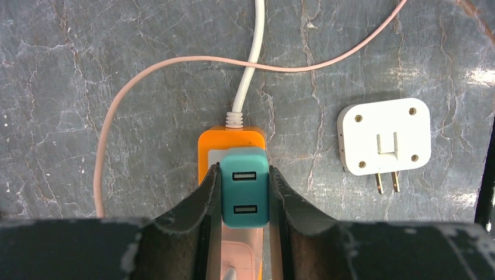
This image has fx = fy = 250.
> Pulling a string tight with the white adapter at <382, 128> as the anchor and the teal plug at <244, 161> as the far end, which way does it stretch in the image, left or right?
Left.
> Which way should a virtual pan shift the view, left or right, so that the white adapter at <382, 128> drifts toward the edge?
Left.
